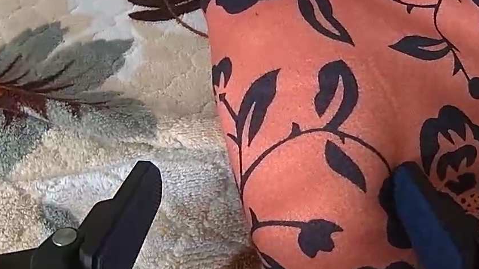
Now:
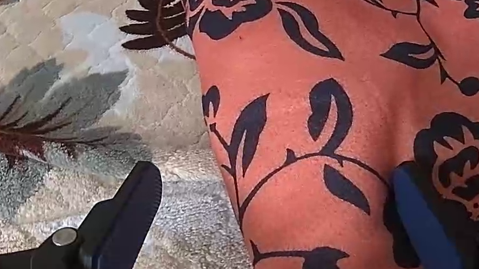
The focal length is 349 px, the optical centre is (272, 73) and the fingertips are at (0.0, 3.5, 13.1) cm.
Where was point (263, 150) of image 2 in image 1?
[270, 122]
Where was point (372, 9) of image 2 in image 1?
[386, 3]
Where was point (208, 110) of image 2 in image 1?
[218, 80]
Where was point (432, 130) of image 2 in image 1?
[439, 120]
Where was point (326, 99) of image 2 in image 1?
[334, 79]
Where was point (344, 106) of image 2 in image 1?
[351, 88]
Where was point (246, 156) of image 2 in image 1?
[252, 127]
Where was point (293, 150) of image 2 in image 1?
[299, 124]
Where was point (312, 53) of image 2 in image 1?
[325, 35]
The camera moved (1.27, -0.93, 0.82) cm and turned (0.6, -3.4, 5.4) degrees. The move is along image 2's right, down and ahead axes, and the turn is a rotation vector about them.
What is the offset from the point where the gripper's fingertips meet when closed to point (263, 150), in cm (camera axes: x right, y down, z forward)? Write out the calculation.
Same point in image 1: (270, 122)
Lens distortion: small
Corrected for the turn = (270, 122) rotated by (-0.6, 3.4, -5.4) degrees = (296, 125)
Shift in x = 296 - 263 = 33 px
Pixels from centre = 296 - 272 = 24 px
Depth = (focal length * move right - pixels from centre * move ahead) / shift = (349 * 1.27 - 24 * 0.82) / 33 = (443.23 - 19.68) / 33 = 423.55 / 33 = 12.8 cm
Right of the camera = (x - centre x) * depth / focal length = (263 - 272) * 12.8 / 349 = -0.3 cm
Down from the camera = (y - centre y) * depth / focal length = (150 - 73) * 12.8 / 349 = 2.8 cm
Offset = (right, down, depth) - fingertips = (-0.3, 2.8, 12.8) - (0.0, 3.5, 13.1) = (-0.3, -0.7, -0.3) cm
If I closed now, would that point be between the fingertips? yes
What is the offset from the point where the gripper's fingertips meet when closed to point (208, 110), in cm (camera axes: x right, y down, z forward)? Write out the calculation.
Same point in image 1: (218, 80)
Lens distortion: small
Corrected for the turn = (218, 80) rotated by (-0.6, 3.4, -5.4) degrees = (240, 88)
Shift in x = 240 - 208 = 32 px
Pixels from centre = 240 - 272 = -32 px
Depth = (focal length * move right - pixels from centre * move ahead) / shift = (349 * 1.27 - (-32) * 0.82) / 32 = (443.23 - (-26.24)) / 32 = 469.47 / 32 = 14.7 cm
Right of the camera = (x - centre x) * depth / focal length = (208 - 272) * 14.7 / 349 = -2.7 cm
Down from the camera = (y - centre y) * depth / focal length = (110 - 73) * 14.7 / 349 = 1.6 cm
Offset = (right, down, depth) - fingertips = (-2.7, 1.6, 14.7) - (0.0, 3.5, 13.1) = (-2.7, -1.9, 1.6) cm
If I closed now, would that point be between the fingertips? no
